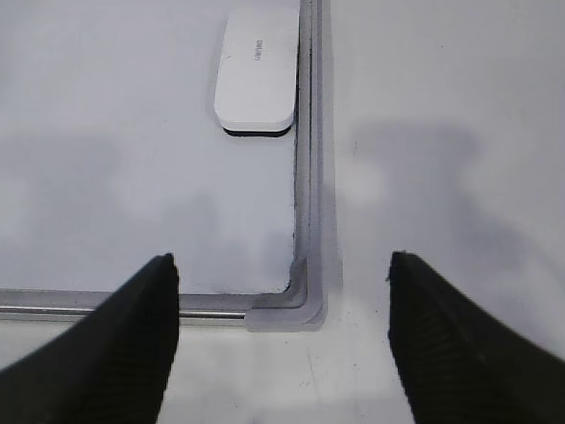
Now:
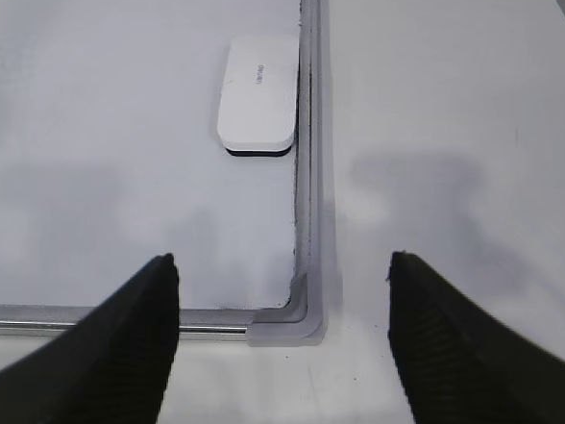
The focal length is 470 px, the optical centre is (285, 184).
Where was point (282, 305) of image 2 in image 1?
[282, 290]
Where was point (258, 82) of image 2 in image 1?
[257, 58]
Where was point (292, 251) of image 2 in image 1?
[291, 235]
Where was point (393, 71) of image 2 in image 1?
[397, 46]
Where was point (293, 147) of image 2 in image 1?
[293, 127]
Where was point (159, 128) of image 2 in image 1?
[154, 107]
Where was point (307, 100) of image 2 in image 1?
[308, 77]
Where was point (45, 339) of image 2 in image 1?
[42, 325]
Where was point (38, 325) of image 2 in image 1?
[35, 310]
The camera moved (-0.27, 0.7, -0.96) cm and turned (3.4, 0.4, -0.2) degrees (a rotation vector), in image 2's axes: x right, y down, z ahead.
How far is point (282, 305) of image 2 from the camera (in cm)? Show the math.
Match in image 1: (282, 290)
Lens distortion: small
Without the rotation = (282, 290) rotated by (-3.4, -0.4, 0.2) degrees = (278, 320)
Disparity in y = 320 - 305 = 15 px
Pixels from centre = 320 - 184 = 136 px
Depth = (focal length * move down - pixels from centre * move ahead) / disparity = (470 * 0.7 - 136 * (-0.96)) / 15 = (329 - (-130.56)) / 15 = 459.56 / 15 = 30.6 cm
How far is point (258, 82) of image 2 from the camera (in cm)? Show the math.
Match in image 1: (257, 58)
Lens distortion: small
Without the rotation = (257, 58) rotated by (-3.4, -0.4, 0.2) degrees = (255, 87)
Disparity in y = 87 - 82 = 5 px, too small to triangulate
Depth by eye: about 39.7 cm
